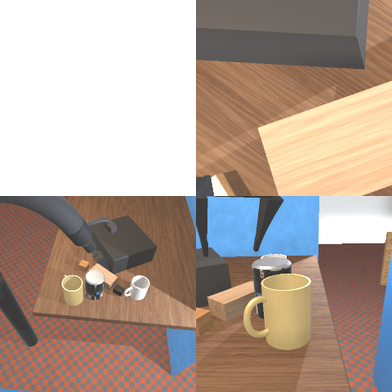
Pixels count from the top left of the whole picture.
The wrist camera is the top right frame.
What's the straight distance from pixel x=264, y=51 over to the block near x=367, y=141?

About 8.0 centimeters.

Please report the distance between the lens and pixel x=264, y=51.

About 23.9 centimeters.

Estimate the depth separation of pixel x=390, y=95 relative to pixel x=304, y=6.

About 3.8 centimeters.

Quick sanity check: the block near x=367, y=141 more than 10 centimeters out from the camera?

Yes.

What distance is pixel x=274, y=34 from the camera at?

About 19.3 centimeters.

